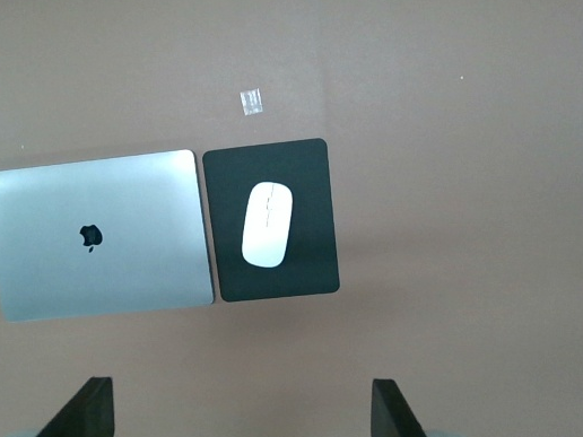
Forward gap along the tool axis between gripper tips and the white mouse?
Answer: around 42.0 centimetres
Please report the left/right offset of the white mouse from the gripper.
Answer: 0.3 centimetres right
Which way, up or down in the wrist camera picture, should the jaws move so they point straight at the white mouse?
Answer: up
